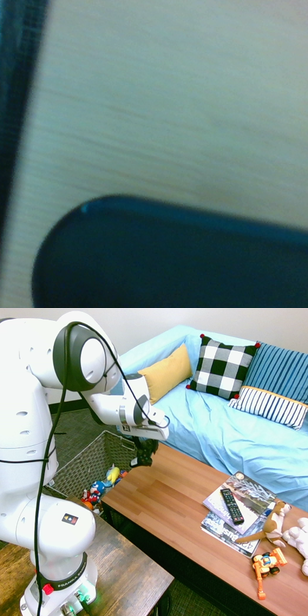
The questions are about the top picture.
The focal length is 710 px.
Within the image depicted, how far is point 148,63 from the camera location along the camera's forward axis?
0.990ft

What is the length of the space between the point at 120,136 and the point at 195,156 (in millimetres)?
33

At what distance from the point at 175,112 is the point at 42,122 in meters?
0.056

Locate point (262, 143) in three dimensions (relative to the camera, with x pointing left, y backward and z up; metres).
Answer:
(-0.046, -0.306, 0.004)

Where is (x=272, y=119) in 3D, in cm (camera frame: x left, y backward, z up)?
(-5.0, -30.7, 1.5)

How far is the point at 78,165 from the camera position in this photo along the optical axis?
0.974ft

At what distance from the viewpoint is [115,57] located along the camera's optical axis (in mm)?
301

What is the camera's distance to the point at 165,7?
304 mm

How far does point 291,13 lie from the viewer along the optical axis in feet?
1.015

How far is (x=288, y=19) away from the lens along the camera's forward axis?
309mm

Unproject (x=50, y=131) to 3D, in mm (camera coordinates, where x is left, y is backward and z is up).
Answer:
(43, -296, 9)

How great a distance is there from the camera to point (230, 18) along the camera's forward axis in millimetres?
306

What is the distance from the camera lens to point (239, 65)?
306 millimetres

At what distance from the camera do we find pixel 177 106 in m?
0.302

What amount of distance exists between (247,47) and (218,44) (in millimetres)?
12

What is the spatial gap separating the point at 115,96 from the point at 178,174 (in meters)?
0.042

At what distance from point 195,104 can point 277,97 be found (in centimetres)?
3.6

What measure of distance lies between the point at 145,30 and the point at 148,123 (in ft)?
0.129
